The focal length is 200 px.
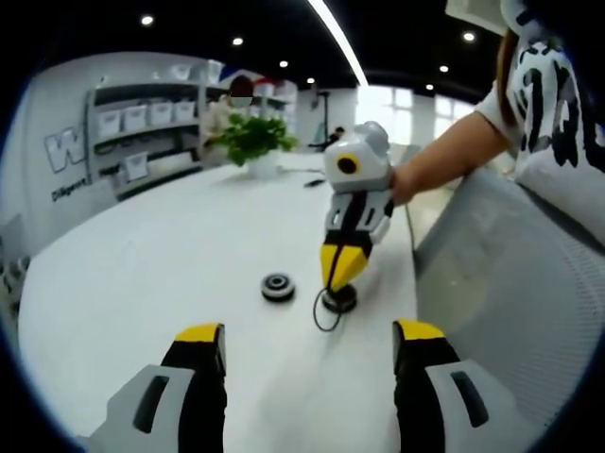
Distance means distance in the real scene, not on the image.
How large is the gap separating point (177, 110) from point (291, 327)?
2.431m

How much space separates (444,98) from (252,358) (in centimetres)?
560.5

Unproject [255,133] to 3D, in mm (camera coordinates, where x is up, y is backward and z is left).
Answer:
(405, -740, 206)

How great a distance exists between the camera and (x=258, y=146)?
0.765 m

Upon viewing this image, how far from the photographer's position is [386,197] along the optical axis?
0.218 metres

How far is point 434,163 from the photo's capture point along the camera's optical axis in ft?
0.834

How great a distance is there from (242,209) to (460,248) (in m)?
0.500

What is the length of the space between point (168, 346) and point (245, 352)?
0.093 metres

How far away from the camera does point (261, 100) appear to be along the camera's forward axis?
2.954 m

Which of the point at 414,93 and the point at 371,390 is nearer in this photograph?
the point at 371,390

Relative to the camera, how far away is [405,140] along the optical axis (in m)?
3.960

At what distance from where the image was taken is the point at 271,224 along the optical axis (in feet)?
1.423

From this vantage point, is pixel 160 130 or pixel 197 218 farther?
pixel 160 130

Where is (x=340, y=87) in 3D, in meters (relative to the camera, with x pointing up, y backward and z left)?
(3.630, -4.037, -0.882)

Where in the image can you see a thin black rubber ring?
[321, 311]

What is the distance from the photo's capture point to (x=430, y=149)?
10.15 inches

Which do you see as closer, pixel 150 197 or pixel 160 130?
pixel 150 197

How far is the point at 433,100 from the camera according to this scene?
329.6 centimetres
